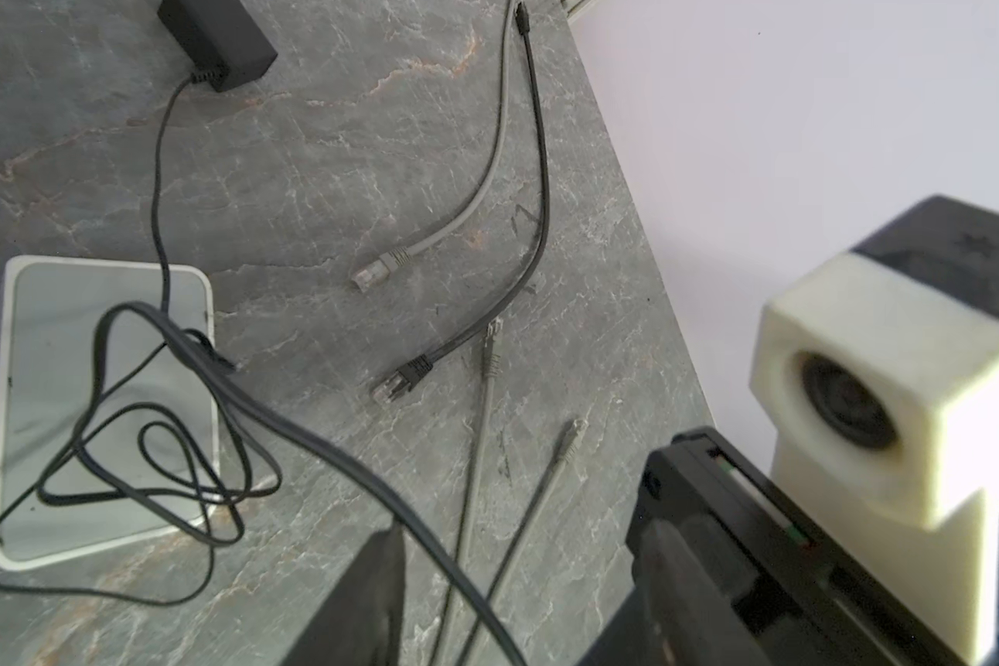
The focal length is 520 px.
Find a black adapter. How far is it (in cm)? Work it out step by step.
Location: (218, 31)
Edge pixels: (185, 51), (245, 8)
Apparent size = √((245 - 185)² + (51 - 8)²) = 74 px
True size ≈ 4.0 cm
Distance = focal length × true size / apparent size = 520 × 4.0 / 74 = 28.1 cm
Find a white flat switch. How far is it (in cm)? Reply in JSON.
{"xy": [25, 384], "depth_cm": 20.1}
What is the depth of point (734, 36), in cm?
64.8
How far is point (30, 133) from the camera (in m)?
0.230
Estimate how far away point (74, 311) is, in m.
0.221
